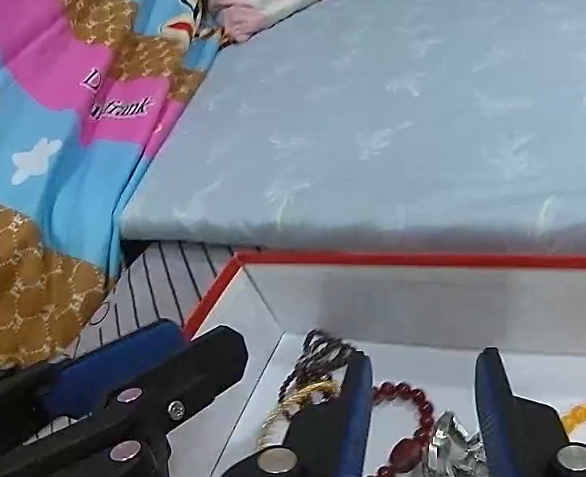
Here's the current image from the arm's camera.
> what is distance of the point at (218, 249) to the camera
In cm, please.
about 39.0 cm
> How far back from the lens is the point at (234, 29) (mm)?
about 788 mm
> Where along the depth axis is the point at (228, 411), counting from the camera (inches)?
about 9.9 in
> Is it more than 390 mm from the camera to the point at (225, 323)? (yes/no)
no
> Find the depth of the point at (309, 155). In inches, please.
about 14.9 in
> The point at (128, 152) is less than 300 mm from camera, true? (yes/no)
no
